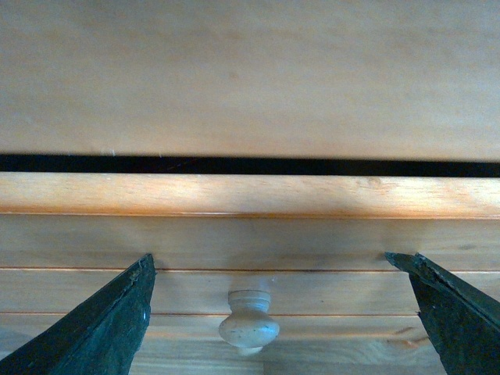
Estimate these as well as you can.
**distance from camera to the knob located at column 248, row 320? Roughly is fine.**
About 11 centimeters.

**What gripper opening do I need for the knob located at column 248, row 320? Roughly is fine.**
Somewhere near 2 centimeters.

